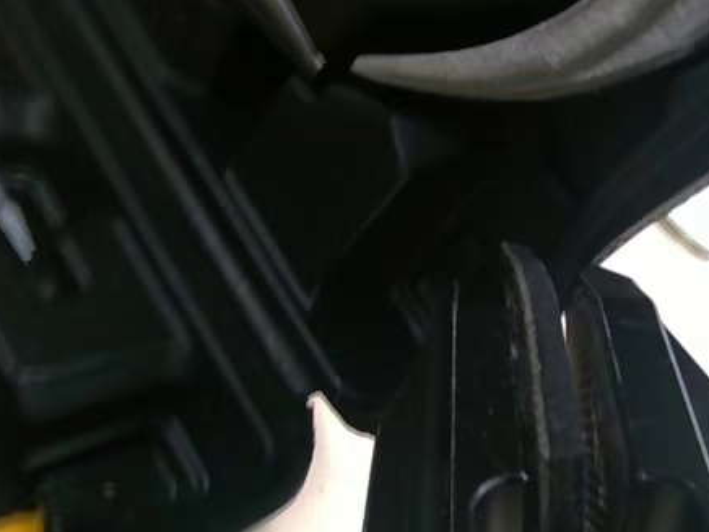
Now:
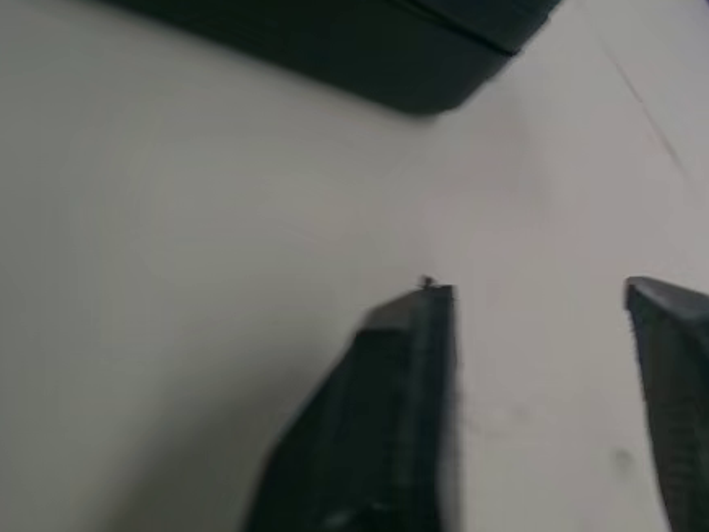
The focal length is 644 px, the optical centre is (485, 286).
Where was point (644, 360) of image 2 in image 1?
on the gripper
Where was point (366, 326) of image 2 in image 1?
on the gripper
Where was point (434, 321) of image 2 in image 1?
on the gripper
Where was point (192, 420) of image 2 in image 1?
out of view
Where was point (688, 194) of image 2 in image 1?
hidden
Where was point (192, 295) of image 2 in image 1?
out of view
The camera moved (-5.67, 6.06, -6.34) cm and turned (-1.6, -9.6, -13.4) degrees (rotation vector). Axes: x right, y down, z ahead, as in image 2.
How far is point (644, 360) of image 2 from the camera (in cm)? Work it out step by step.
Same point in image 1: it moves with the camera, so can't triangulate
Depth by eye ≈ 9.6 cm
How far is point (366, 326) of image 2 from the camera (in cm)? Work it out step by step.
Same point in image 1: it moves with the camera, so can't triangulate
Depth by eye ≈ 8.1 cm
